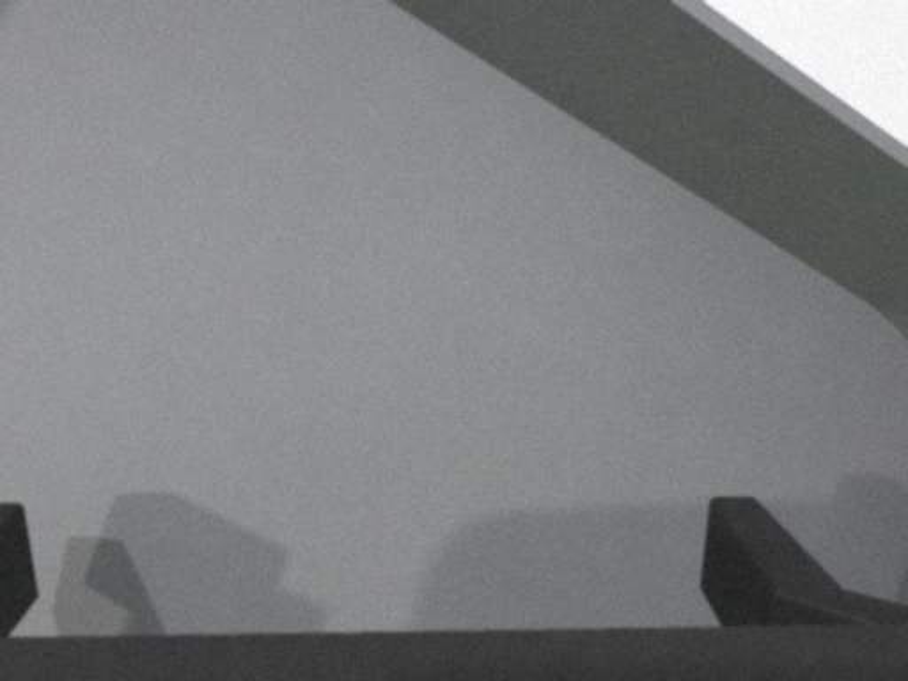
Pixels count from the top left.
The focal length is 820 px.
The forward distance from the fingertips along the tool axis to the tray at (435, 313) is 4.5 centimeters.
The forward distance from the fingertips along the tool axis to the spot at pixel (703, 59) is 3.6 centimeters.
The forward distance from the fingertips along the tool axis to the spot at pixel (266, 343) is 3.4 centimeters.
The forward distance from the fingertips along the tool axis to the spot at pixel (869, 337) is 7.4 centimeters.
